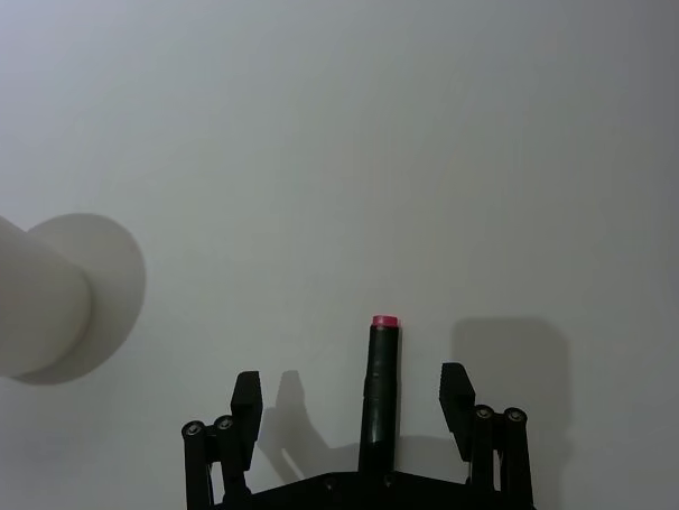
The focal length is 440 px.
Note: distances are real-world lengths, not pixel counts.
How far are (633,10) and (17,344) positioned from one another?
1.292 ft

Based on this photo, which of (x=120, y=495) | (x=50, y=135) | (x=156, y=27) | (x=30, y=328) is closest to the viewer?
(x=30, y=328)

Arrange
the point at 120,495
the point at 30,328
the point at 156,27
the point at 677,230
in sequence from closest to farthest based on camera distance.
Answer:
the point at 30,328 → the point at 120,495 → the point at 677,230 → the point at 156,27

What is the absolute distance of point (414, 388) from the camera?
0.224 m

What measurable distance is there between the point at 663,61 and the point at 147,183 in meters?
0.328

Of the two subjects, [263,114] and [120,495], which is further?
[263,114]

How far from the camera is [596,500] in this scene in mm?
206

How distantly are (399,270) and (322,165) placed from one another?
0.079m

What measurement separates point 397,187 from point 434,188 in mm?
21

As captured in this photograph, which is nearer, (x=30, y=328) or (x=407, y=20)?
(x=30, y=328)

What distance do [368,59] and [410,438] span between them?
0.753 feet

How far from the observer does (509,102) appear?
0.270 metres

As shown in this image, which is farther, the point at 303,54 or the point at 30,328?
the point at 303,54

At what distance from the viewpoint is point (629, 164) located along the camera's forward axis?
0.252 meters

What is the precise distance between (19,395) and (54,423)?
2.7cm

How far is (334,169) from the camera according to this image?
263mm

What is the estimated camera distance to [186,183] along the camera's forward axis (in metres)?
0.267

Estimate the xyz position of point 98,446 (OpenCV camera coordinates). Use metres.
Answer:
(-0.123, 0.098, 0.223)

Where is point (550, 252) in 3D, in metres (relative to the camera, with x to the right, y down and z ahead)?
(0.115, -0.001, 0.240)

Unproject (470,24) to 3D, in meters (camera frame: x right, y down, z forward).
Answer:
(0.086, -0.153, 0.289)

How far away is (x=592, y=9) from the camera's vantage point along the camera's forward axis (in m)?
0.285

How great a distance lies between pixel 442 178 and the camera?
0.845ft

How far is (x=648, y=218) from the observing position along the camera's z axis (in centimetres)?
24.2
